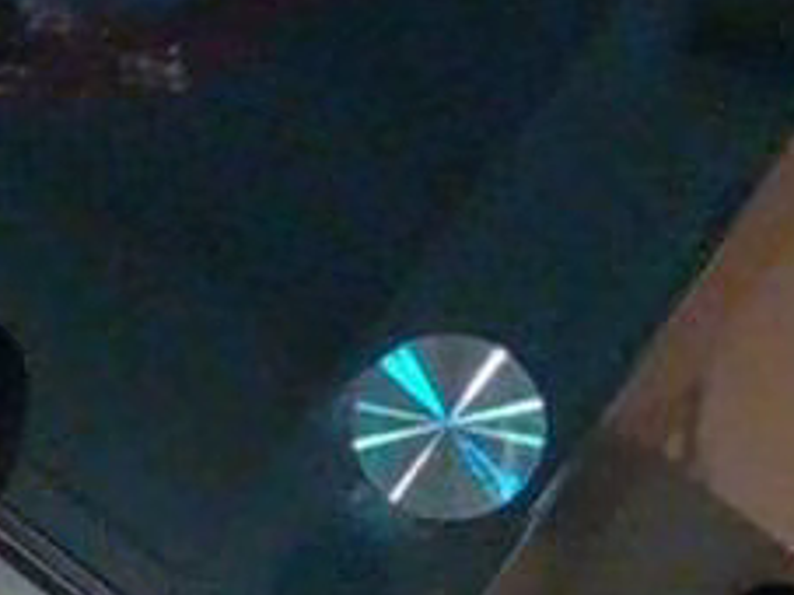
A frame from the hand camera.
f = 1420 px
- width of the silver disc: 2.9 cm
